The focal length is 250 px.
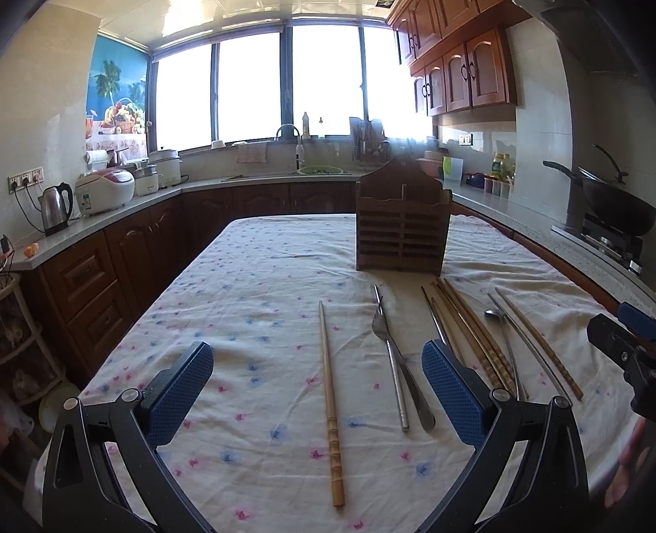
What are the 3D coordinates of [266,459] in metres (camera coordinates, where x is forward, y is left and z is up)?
(0.135, 0.033, -0.130)

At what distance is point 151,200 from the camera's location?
1095 mm

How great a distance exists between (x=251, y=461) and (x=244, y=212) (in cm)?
147.0

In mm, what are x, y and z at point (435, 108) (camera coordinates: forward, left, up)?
(1337, -820, 1106)

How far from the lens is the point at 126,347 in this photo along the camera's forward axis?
226 millimetres

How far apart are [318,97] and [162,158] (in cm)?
135.2

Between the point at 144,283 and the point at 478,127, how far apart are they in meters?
2.234

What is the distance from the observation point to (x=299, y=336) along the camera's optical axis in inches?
10.21

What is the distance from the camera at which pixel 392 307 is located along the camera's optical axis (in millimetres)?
303

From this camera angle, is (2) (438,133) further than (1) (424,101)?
Yes

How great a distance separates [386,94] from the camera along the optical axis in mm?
1757

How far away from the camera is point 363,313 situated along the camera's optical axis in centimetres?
29.4

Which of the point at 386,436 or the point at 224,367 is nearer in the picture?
the point at 386,436

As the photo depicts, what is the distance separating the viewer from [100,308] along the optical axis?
2.408ft

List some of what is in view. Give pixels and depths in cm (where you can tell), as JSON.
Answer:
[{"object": "metal fork", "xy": [412, 385], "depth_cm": 19.1}, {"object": "kettle", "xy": [55, 207]}, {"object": "single wooden chopstick", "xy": [330, 402], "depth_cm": 18.1}, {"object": "white floral cloth", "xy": [254, 295], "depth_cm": 33.4}, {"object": "wooden slatted utensil holder", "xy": [403, 224], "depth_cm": 35.6}, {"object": "sink", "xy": [289, 172]}]

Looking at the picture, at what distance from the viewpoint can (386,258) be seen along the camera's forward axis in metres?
0.387

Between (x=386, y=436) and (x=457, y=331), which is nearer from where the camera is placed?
(x=386, y=436)

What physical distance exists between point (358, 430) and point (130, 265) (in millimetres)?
1203
